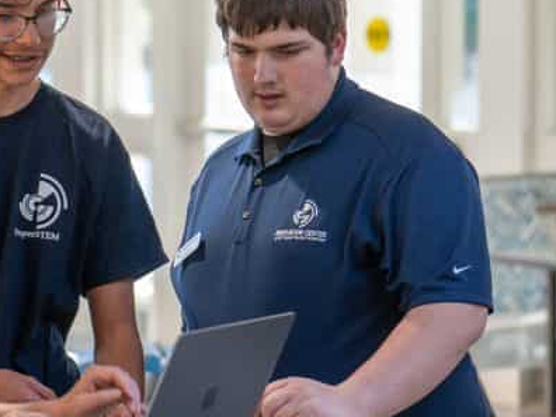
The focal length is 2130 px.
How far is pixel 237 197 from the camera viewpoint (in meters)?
3.55

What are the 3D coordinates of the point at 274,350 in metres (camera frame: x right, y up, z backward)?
(-0.01, -0.20, -2.98)

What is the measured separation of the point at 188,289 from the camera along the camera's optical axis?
3.59 m

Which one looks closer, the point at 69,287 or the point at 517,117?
the point at 69,287

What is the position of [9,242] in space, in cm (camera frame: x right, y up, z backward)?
(-46, -6, -365)

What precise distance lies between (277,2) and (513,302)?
21.1 feet

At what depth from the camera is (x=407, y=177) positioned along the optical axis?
3.41 m

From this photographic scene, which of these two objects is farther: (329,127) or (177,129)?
(177,129)

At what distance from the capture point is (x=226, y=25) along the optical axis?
3.45 metres

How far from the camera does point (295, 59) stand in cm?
343

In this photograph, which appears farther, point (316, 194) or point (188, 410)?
point (316, 194)

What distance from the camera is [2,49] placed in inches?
139

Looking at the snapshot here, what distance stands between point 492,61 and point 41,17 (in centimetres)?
717

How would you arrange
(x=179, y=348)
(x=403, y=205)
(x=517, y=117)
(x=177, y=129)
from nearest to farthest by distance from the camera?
(x=179, y=348), (x=403, y=205), (x=517, y=117), (x=177, y=129)

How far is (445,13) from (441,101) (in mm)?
449

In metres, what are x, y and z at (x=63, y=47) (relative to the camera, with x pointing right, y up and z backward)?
(-1.29, 0.97, -12.74)

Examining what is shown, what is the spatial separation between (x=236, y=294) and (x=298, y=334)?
0.42 feet

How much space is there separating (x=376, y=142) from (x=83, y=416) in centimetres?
65

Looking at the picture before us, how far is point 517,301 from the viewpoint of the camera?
9697 mm

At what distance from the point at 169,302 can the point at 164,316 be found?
9 centimetres

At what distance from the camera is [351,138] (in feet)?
11.4

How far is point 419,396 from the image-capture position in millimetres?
3280

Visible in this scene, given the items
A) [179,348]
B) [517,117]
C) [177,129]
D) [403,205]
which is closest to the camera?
[179,348]
